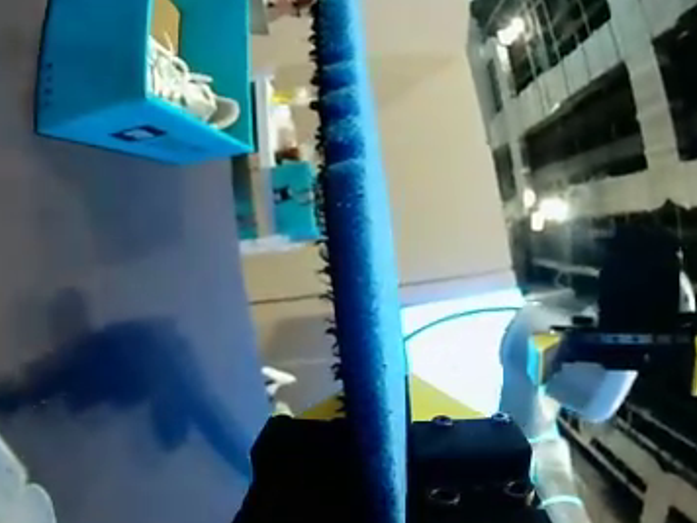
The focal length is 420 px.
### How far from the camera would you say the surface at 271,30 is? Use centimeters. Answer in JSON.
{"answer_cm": 229.2}

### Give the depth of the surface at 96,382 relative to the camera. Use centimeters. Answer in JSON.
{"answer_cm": 38.0}

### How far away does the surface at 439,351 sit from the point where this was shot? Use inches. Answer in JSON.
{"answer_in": 76.8}

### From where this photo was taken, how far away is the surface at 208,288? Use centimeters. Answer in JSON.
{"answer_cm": 76.3}

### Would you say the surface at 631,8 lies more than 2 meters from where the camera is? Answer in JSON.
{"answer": true}

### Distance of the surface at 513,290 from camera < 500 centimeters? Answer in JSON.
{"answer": true}

